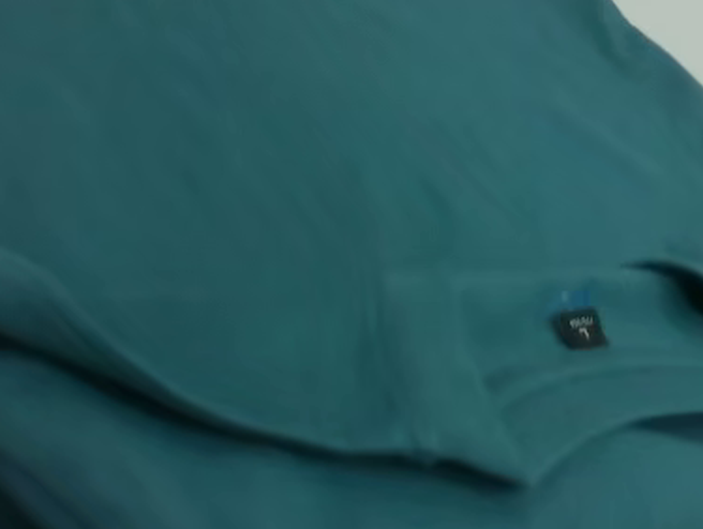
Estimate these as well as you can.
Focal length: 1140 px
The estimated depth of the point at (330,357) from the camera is 0.327 m.
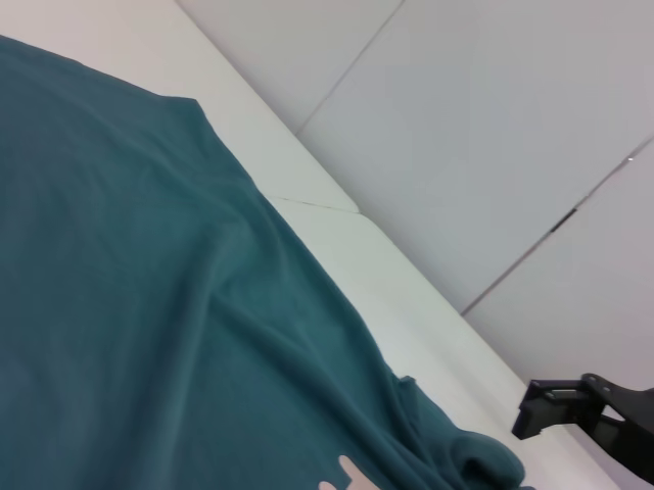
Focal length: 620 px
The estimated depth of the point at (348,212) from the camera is 0.862 m.
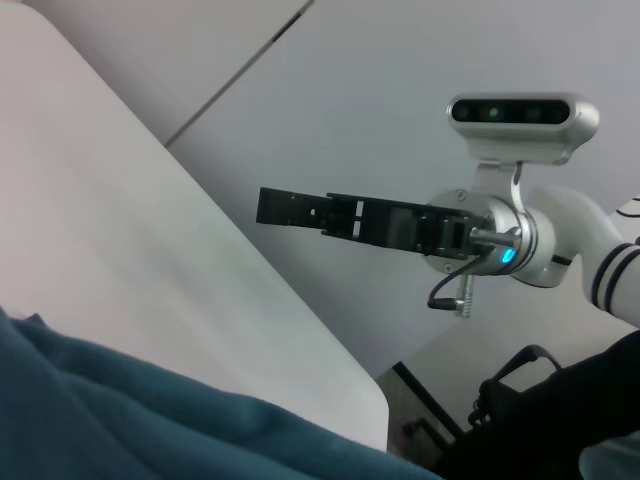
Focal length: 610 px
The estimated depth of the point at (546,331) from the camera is 2.450 m.
